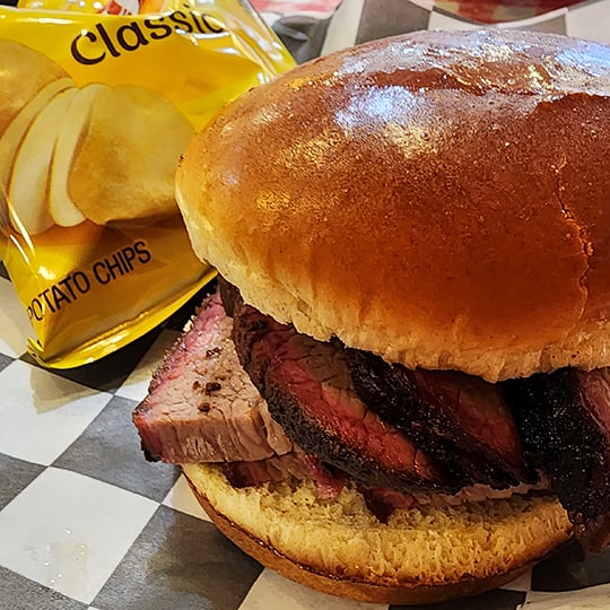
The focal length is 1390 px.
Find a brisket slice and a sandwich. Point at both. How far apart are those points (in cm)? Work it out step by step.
Brisket slice: pixel (328, 407), depth ≈ 28.1 cm
Sandwich: pixel (446, 308), depth ≈ 25.9 cm
Difference in the image plane ≈ 3.0 cm
Depth difference = 28.1 - 25.9 = 2.2 cm
Distance = √(difference in the image plane² + depth difference²) = √(3.0² + 2.2²) = 3.7 cm
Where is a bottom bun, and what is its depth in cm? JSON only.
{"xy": [382, 546], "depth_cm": 29.9}
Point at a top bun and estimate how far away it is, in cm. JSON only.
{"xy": [476, 200], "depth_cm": 26.0}
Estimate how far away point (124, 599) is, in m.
0.314
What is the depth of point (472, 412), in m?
0.275
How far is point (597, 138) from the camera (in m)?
0.268
